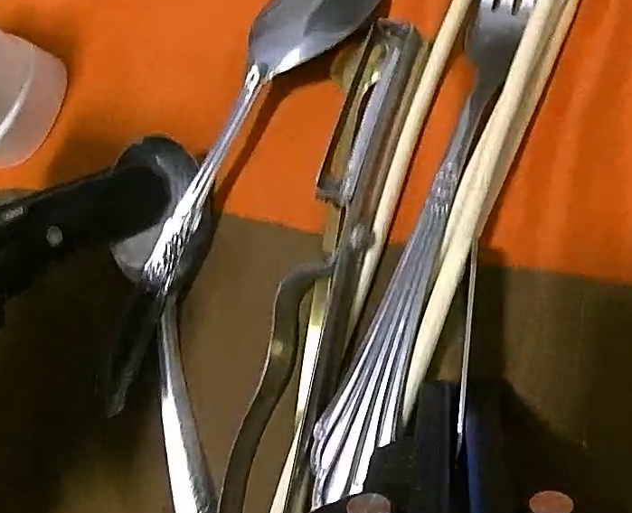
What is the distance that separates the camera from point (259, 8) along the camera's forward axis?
18.4 centimetres

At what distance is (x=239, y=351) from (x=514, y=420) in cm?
7.6

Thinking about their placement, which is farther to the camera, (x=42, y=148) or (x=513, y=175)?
(x=42, y=148)

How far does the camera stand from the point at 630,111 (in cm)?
11.8

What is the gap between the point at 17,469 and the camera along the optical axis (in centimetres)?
19.6

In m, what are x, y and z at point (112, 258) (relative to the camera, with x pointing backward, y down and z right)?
(-0.186, 0.001, -0.072)

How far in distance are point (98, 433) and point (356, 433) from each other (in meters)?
0.10

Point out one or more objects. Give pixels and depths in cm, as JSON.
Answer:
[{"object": "fork", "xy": [499, 40], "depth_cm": 13.7}, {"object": "thin knife blade", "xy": [469, 326], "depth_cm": 12.0}, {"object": "large steel spoon", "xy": [319, 7], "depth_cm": 15.5}, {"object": "peeler", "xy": [373, 107], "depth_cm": 14.2}]

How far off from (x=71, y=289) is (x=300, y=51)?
11.9cm

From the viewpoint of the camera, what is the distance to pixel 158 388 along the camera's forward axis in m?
0.16

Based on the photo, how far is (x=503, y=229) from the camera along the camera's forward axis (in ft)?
0.41

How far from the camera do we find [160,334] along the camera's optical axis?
0.538 ft

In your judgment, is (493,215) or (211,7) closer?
(493,215)

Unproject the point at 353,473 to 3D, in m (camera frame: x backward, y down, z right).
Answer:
(-0.122, 0.050, 0.007)

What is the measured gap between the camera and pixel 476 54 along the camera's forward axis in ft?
0.46

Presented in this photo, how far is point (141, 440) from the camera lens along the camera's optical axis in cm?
16.2

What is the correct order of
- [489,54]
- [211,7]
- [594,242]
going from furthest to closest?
[211,7] > [489,54] > [594,242]

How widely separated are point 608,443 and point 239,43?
6.57 inches
